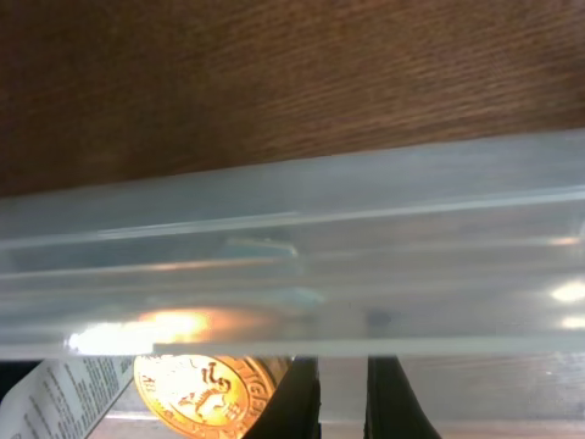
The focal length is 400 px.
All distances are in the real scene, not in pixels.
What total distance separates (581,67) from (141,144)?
13.9 cm

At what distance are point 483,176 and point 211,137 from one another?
0.089 m

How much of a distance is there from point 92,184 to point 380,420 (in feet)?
0.442

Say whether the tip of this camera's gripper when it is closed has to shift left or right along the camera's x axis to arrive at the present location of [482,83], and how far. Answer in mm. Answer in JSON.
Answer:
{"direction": "right", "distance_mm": 46}

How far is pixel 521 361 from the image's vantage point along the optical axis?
0.137 metres

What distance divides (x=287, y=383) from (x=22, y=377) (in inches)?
3.50

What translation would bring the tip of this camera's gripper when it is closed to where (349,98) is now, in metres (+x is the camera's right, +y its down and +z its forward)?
(0.009, -0.072, 0.025)

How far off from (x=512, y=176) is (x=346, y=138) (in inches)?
2.04

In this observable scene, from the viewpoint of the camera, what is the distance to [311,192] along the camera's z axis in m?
0.132

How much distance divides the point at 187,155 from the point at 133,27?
0.140ft

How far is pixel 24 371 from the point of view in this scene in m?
0.119

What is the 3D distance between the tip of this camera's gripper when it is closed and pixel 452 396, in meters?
0.086

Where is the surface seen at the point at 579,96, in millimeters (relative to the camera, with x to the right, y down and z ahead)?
(80, -34, 103)

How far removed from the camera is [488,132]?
0.113 m

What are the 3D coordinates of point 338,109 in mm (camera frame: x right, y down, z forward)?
(14, -34, 121)

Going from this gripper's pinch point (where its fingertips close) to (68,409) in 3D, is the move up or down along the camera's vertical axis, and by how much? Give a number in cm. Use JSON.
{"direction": "down", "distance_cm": 2.5}

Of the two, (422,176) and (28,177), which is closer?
(422,176)

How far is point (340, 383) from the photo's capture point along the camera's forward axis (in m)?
0.162

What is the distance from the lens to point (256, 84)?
0.411ft

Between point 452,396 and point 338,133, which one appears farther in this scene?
point 452,396

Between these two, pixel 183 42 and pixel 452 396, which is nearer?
pixel 183 42

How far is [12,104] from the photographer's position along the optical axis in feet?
0.494

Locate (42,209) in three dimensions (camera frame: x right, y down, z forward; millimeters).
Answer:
(-98, -4, 164)

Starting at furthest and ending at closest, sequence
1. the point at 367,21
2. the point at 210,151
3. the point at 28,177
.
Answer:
the point at 28,177
the point at 210,151
the point at 367,21

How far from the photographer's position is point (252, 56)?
12.2 cm

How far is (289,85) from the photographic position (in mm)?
123

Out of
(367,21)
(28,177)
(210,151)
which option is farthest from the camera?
(28,177)
